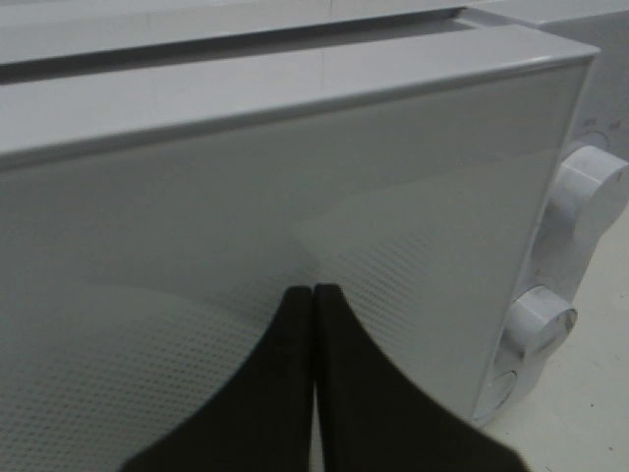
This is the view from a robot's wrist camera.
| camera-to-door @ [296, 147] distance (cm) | 10.2 |
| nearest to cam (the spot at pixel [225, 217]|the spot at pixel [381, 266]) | spot at pixel [225, 217] |
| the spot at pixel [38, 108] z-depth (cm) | 8.8 |
